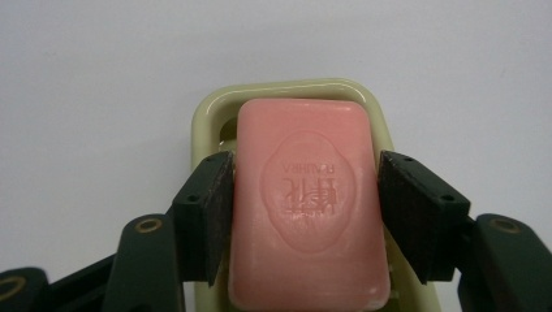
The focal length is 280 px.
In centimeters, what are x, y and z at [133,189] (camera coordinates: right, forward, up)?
(-7.1, 13.9, -1.6)

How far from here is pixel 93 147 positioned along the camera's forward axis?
146mm

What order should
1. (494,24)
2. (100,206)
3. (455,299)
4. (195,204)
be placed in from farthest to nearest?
(494,24) → (100,206) → (455,299) → (195,204)

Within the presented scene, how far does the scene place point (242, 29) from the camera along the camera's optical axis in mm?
180

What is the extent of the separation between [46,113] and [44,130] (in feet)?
0.034

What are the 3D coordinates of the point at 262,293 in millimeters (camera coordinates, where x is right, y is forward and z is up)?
(-4, 73, -36)

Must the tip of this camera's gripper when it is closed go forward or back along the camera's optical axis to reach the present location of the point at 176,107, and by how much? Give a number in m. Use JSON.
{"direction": "forward", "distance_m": 0.044}

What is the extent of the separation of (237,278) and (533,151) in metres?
0.179

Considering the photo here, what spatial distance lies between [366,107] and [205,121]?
0.072 m

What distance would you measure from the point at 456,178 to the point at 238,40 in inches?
5.84

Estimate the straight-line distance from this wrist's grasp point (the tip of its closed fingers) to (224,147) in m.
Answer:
0.041

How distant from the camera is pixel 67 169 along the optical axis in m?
0.141

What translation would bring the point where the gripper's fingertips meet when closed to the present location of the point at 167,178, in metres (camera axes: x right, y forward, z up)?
(-0.064, 0.029, -0.004)

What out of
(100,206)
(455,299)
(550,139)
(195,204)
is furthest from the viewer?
(550,139)

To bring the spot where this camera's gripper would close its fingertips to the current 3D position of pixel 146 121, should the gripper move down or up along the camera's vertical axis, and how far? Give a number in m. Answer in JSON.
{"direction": "up", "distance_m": 0.026}

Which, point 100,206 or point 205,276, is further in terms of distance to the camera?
point 100,206

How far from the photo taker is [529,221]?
143 millimetres

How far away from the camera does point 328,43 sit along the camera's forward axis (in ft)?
0.588

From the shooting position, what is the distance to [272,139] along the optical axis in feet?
0.281

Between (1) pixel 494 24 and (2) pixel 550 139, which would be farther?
(1) pixel 494 24

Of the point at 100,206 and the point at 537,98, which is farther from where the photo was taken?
the point at 537,98

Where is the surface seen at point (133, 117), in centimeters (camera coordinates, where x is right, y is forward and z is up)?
(-7.8, 15.4, 2.1)

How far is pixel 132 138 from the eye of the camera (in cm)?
14.9

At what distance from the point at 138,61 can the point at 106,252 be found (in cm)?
10.8

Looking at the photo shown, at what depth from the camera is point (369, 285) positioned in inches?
2.95

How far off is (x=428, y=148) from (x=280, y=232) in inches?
4.59

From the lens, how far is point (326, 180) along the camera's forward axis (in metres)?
0.083
